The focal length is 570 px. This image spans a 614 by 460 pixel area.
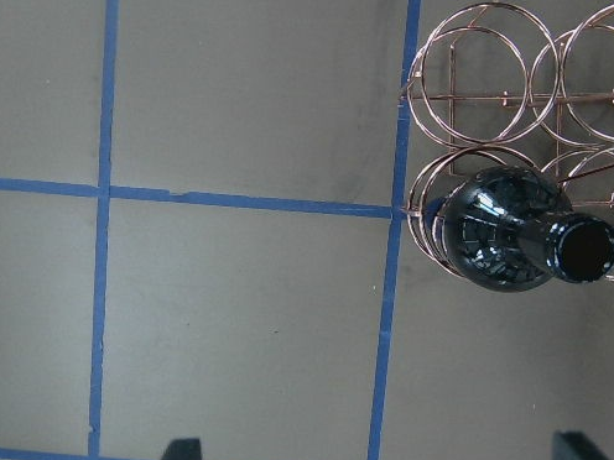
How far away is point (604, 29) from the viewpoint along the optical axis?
44.1cm

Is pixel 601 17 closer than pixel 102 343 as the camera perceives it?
Yes

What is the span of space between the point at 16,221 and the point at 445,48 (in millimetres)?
384

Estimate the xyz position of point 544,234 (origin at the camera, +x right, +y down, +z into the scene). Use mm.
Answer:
(97, 2, 231)

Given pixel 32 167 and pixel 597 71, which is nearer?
pixel 597 71

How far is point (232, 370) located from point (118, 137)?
0.715 feet

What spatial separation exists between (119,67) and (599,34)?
390mm

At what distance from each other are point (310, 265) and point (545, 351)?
0.21m

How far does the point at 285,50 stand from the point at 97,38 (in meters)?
0.15

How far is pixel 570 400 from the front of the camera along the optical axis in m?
0.48

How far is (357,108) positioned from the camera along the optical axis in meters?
0.47

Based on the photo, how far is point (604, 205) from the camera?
46.2 centimetres

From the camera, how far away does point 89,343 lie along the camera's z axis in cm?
50.1

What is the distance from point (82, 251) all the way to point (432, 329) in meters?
0.30

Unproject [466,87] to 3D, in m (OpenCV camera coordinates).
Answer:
(0.130, -0.117, 0.461)

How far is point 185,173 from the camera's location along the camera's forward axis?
18.94 inches

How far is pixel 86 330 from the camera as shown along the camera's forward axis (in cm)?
50.0

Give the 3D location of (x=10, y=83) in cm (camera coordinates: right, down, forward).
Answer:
(-24.3, -12.1, 48.2)

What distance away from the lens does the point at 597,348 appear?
1.559ft

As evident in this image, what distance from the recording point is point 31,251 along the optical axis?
496mm
